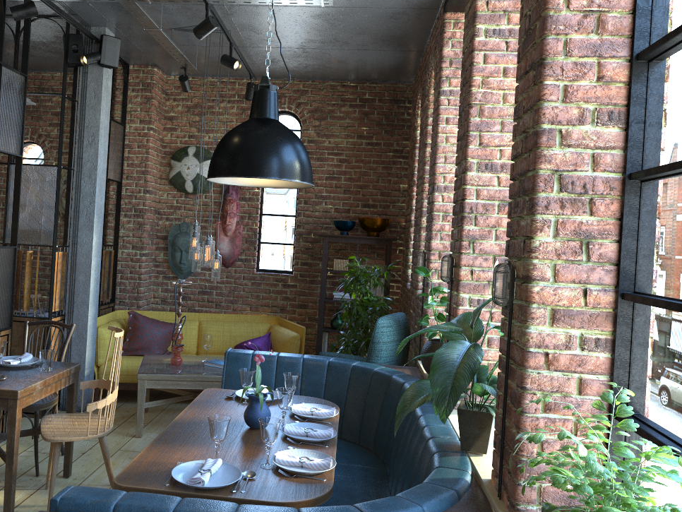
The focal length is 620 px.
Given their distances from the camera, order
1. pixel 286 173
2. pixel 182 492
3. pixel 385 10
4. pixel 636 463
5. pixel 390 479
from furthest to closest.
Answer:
pixel 385 10
pixel 390 479
pixel 286 173
pixel 182 492
pixel 636 463

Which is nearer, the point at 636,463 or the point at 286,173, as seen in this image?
the point at 636,463

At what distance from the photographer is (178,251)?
260 inches

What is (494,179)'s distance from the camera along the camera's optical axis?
3.08 m

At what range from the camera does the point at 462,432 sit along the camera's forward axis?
2465mm

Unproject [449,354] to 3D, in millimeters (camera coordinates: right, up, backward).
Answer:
(394, -358, -2329)

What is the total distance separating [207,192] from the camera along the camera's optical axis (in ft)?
21.9

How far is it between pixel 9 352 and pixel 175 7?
2863mm

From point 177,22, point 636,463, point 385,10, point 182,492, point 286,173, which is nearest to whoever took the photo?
point 636,463

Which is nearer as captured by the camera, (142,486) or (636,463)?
(636,463)

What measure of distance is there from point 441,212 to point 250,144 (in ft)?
6.26

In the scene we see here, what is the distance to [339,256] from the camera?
6.66 meters

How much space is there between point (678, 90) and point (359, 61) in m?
4.51

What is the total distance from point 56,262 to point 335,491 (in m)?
3.23

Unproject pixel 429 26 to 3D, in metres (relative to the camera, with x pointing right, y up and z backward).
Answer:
(0.69, 1.80, -4.90)

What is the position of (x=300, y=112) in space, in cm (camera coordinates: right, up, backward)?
(-44, 154, -663)

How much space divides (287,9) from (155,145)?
2518mm

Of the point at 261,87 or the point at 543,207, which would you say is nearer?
the point at 543,207

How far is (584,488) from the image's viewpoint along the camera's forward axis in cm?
134

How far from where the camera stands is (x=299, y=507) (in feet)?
7.43

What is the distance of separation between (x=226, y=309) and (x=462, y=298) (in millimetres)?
4053

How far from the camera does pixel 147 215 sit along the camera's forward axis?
6.34 m

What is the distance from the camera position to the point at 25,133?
6.69m
